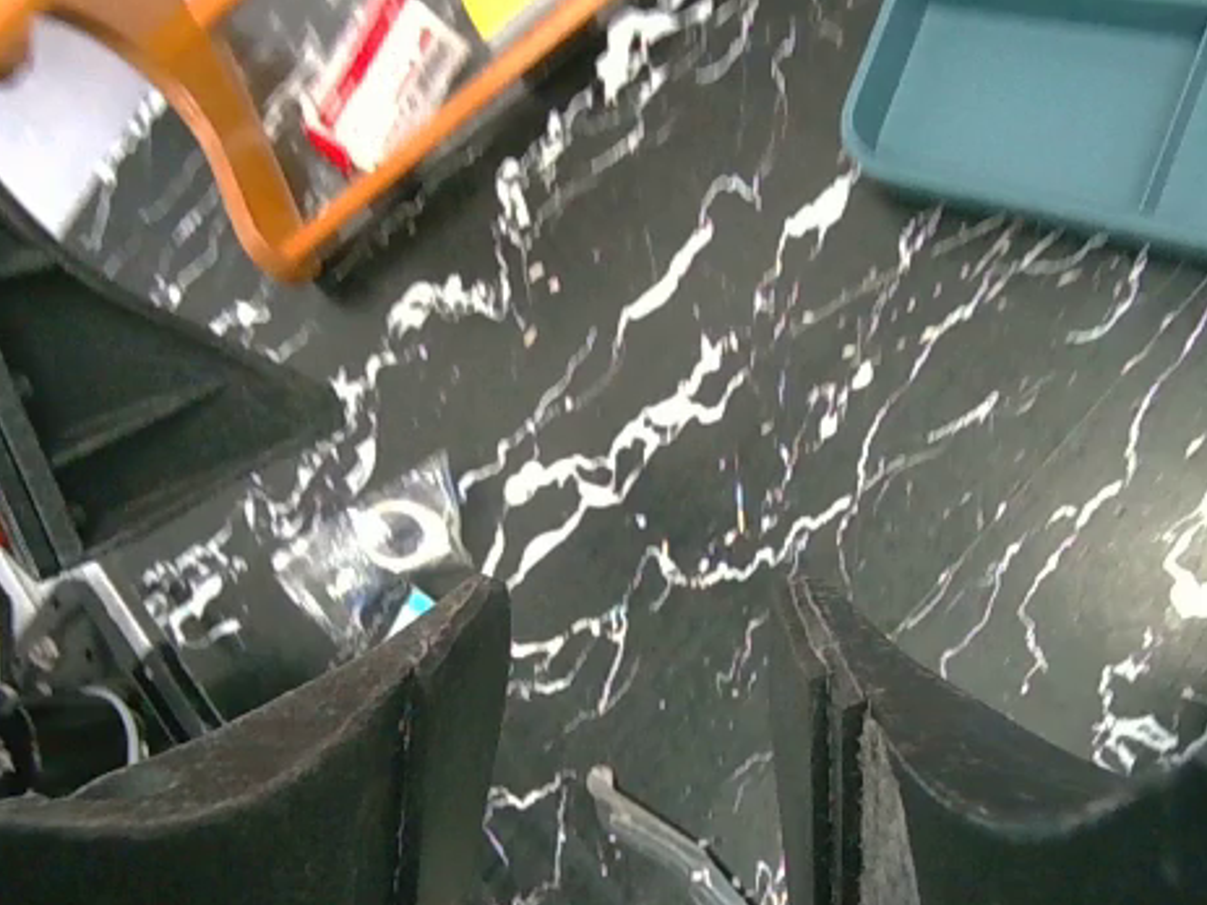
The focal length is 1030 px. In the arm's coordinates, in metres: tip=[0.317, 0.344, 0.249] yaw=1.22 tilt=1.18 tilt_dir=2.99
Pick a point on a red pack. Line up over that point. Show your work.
Red pack: at (376, 74)
Going straight down, the gripper lands at: (946, 677)
Error right in the picture ≈ -0.220 m
Error up in the picture ≈ 0.266 m
Picture right, in the arm's axes = (cos(yaw), sin(yaw)) = (cos(1.22), sin(1.22)) = (0.344, 0.939)
Picture up, in the arm's axes = (-sin(yaw), cos(yaw)) = (-0.939, 0.344)
Move = error right · picture right + error up · picture up = -0.220 · (0.344, 0.939) + 0.266 · (-0.939, 0.344) = (-0.325, -0.115) m
Target = tip + move = (0.317, 0.344) + (-0.325, -0.115) = (-0.008, 0.229) m
Length of the move = √((-0.325)² + (-0.115)²) = 0.345 m
Already lined up (within 0.02 m)? 0.345 ≥ 0.02, so no
